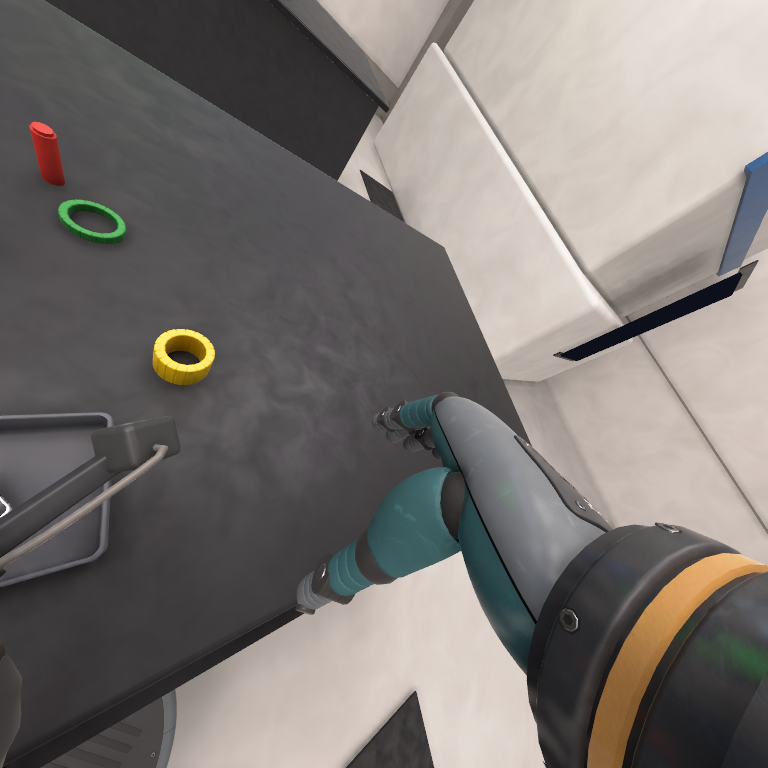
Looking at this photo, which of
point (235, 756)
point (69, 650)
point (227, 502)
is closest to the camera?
point (69, 650)

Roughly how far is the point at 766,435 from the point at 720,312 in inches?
51.57

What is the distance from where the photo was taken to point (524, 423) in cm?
306.2

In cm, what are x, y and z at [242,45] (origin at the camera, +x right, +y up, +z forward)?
(-84.8, 202.9, 162.1)

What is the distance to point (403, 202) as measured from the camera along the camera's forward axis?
3.255 meters

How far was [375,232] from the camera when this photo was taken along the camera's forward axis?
2.808 feet

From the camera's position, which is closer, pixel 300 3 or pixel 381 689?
pixel 381 689

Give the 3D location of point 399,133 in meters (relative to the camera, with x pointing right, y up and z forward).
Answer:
(0.191, 3.089, 3.334)

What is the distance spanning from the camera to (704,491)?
2.960 m

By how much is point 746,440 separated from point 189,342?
184.16 inches

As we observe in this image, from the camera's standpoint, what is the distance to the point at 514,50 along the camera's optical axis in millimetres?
2410

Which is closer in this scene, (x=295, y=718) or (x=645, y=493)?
(x=295, y=718)

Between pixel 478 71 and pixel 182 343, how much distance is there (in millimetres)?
3999

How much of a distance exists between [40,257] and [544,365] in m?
3.503

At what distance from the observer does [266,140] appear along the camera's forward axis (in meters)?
0.689

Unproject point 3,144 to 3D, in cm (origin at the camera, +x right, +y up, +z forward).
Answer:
(-46.8, 29.4, 33.3)

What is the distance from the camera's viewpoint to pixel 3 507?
8.47 inches

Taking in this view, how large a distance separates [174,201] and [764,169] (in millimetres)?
2690

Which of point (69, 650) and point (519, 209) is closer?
point (69, 650)

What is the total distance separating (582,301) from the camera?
191.4 centimetres

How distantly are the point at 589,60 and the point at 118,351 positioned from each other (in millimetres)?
3423

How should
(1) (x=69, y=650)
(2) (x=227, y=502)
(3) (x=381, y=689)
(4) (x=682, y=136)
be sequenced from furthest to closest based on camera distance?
(4) (x=682, y=136) > (3) (x=381, y=689) > (2) (x=227, y=502) > (1) (x=69, y=650)

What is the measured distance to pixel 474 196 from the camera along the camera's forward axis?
255.8 centimetres
